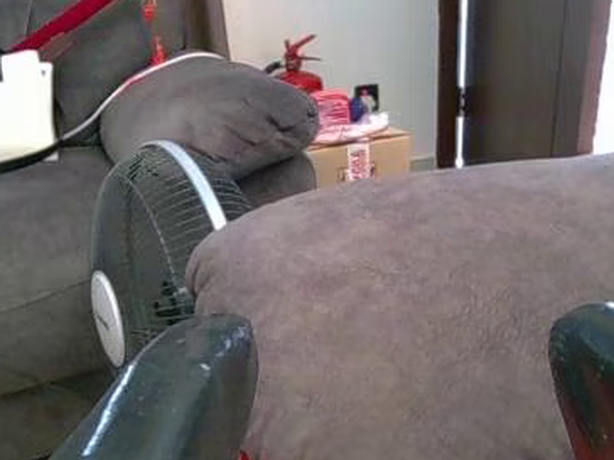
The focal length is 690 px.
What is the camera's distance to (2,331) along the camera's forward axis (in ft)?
2.884

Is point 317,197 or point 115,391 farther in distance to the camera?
point 317,197

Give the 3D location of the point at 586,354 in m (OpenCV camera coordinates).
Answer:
(0.038, 0.017, 0.089)

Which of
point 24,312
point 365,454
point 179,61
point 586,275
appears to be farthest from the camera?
point 179,61

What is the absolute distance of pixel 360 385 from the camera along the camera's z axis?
1.241 feet

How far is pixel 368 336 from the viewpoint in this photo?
39.3 cm

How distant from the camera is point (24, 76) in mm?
1161

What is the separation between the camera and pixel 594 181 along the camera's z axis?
1.725 ft

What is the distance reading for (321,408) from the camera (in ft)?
1.224

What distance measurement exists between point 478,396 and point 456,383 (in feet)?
0.050

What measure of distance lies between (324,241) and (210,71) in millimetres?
678

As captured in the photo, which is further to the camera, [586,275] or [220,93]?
[220,93]

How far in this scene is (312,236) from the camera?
0.449 meters

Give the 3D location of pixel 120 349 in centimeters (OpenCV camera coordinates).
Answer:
(-19.0, 12.3, 70.1)

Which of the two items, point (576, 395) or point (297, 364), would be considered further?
point (297, 364)

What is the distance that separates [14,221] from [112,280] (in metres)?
0.290

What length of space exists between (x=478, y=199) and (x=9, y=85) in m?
0.921

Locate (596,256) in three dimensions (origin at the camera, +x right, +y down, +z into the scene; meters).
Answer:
(0.197, 0.018, 0.453)

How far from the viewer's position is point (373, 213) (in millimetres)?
467

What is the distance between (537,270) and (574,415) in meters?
0.360

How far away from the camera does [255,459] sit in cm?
38.7

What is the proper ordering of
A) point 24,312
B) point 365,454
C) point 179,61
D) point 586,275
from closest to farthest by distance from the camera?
point 365,454, point 586,275, point 24,312, point 179,61

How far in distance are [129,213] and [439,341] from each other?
43.7cm
